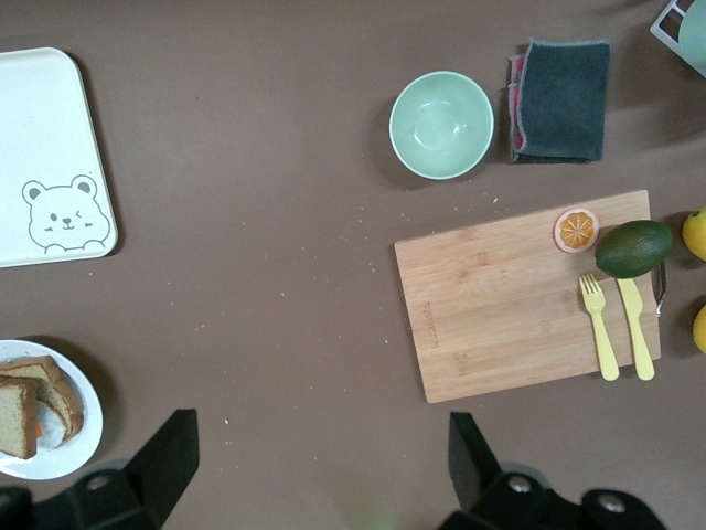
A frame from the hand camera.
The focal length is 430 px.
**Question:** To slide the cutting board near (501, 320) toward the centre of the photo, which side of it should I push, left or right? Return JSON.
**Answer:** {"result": "right"}

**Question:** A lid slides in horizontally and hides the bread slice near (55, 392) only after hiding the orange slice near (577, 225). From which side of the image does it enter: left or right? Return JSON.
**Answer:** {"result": "right"}

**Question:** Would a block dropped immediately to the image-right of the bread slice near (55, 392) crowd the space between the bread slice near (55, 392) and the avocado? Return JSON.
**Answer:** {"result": "yes"}

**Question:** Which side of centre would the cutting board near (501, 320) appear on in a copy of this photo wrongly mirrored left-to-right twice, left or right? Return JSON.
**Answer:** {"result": "right"}

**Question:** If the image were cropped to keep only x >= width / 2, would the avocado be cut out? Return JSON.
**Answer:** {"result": "no"}

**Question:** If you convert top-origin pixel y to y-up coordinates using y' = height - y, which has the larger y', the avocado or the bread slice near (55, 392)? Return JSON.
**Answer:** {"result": "the avocado"}

